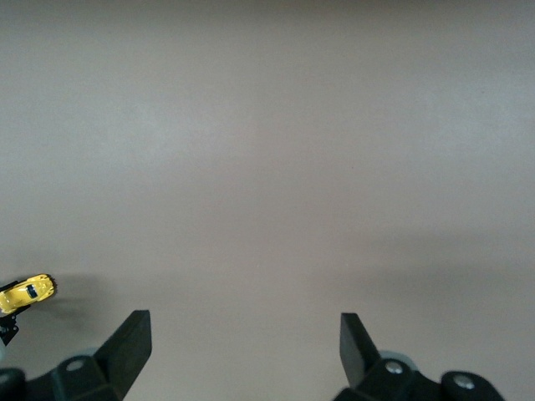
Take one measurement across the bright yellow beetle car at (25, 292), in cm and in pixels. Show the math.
Physical size ≈ 4.1 cm
Endpoints: (21, 282), (30, 303)
Size in the image = √((30 − 21)² + (303 − 282)²) = 23 px
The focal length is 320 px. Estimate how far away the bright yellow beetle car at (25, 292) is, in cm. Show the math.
Distance from the camera = focal length × physical size / size in the image = 320 × 4.1 / 23 = 57.0 cm
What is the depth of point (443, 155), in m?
0.546
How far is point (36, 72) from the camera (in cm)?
56.8
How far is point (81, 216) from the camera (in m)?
0.592
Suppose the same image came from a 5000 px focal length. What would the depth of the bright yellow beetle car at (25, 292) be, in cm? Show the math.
Distance from the camera = focal length × physical size / size in the image = 5000 × 4.1 / 23 = 891.3 cm
